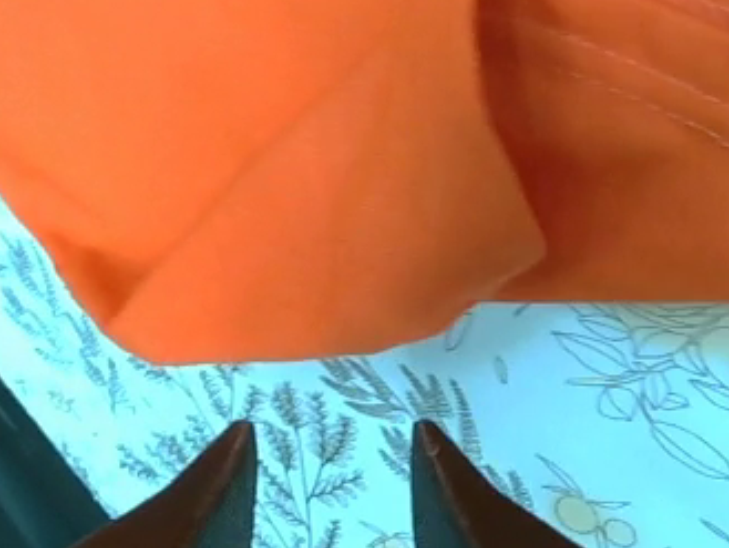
In terms of distance to the camera, between the spot at pixel (63,98) and the spot at pixel (466,52) the larger belongs to the spot at pixel (63,98).
The estimated distance from the spot at pixel (176,160) to the spot at pixel (43,116) is 0.046 metres.
Comparing how far the spot at pixel (282,513) and the spot at pixel (162,533) are from the camera, the nearer is the spot at pixel (162,533).
The depth of the spot at pixel (43,116) is 0.243 metres.
In camera coordinates, the spot at pixel (85,100) has a depth of 0.233 metres.
The spot at pixel (176,160) sits 0.227 metres from the camera.
